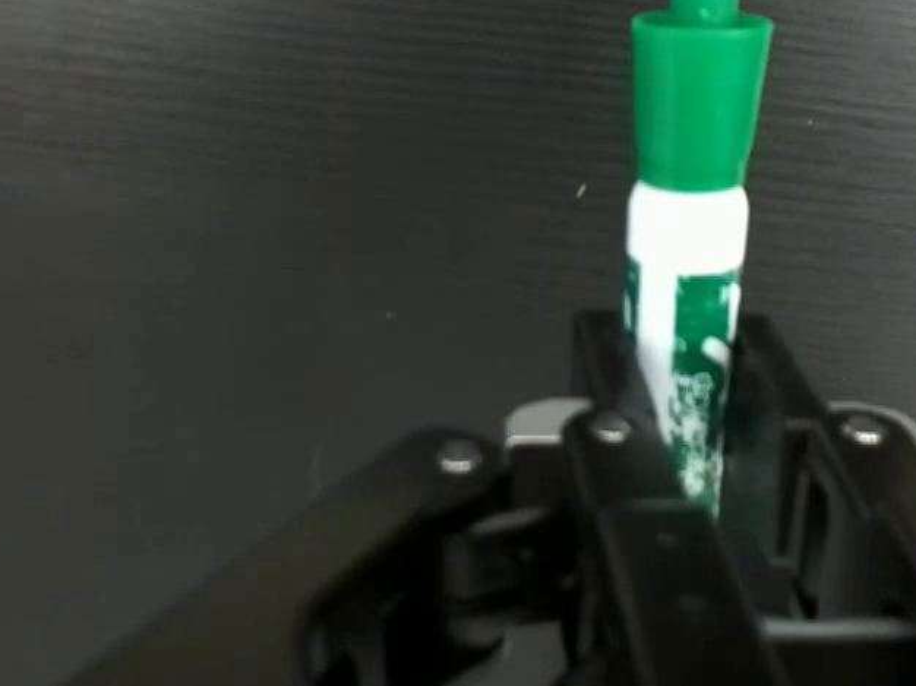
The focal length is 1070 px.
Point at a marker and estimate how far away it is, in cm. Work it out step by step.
Location: (698, 41)
Opposite edges: (627, 234), (745, 247)
Size in pixels = sqrt((745 - 627)**2 + (247 - 234)**2) = 119 px
Actual size ~ 1.6 cm
Distance from the camera = focal length * actual size / size in pixels = 1070 * 1.6 / 119 = 14.4 cm
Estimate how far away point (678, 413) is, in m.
0.15
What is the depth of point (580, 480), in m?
0.12
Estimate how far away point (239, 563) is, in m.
0.10
